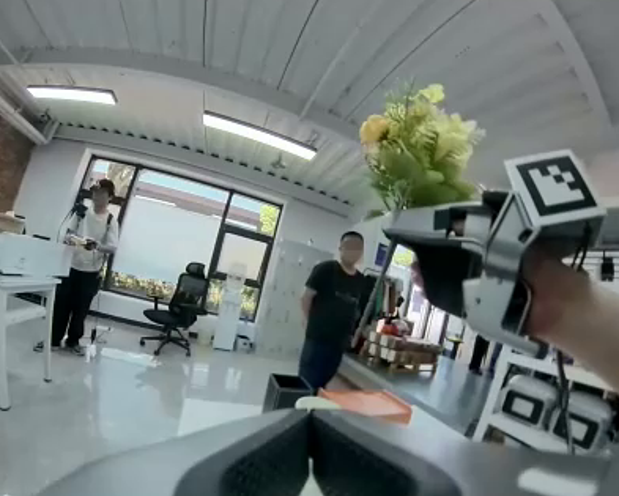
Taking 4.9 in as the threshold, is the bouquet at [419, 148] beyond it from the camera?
yes
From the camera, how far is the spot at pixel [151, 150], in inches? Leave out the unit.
127.3
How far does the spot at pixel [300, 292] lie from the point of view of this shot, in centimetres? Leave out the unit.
344.5
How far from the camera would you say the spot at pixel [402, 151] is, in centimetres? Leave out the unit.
22.9
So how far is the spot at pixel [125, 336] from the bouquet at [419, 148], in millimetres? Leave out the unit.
3513
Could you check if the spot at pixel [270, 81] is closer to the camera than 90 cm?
no
